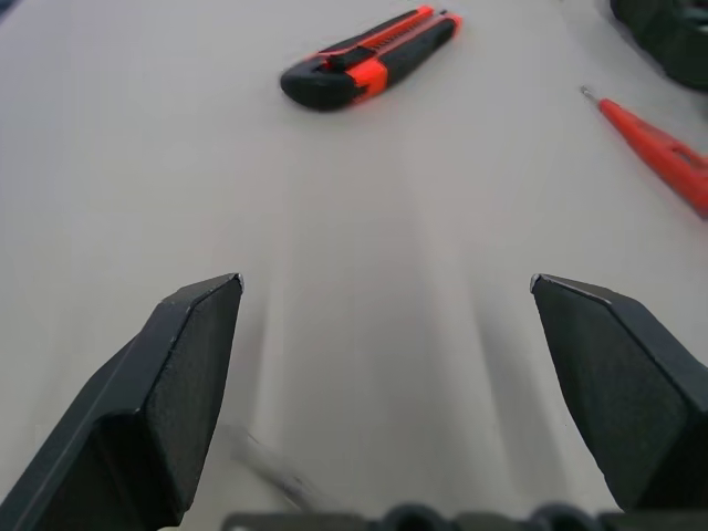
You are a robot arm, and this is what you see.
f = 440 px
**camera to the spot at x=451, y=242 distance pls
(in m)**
0.16 metres

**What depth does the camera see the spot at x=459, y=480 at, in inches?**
5 inches

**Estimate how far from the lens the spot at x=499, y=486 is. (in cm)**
11 centimetres

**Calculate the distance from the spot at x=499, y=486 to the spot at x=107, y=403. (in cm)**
10 centimetres

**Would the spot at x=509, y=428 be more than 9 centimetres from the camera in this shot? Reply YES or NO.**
YES

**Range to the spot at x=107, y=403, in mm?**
57 millimetres

